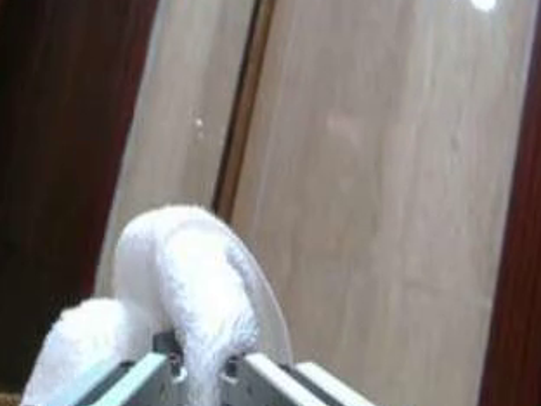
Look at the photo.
Question: What's the distance to the point at 363,320 from the camera position, in cm?
Answer: 86.6 cm

Question: Would you say the point at 349,110 lies more than 200 cm from where the camera is?
Answer: no

Question: Which is closer to where the photo was taken from, the point at 120,141 or the point at 470,51?
Answer: the point at 470,51

Question: Any idea how far the point at 470,51 is from the point at 384,229, in cm?
Answer: 22.9 cm

Question: How far from the camera would you say the point at 384,229 is, in cm?
Answer: 88.1 cm

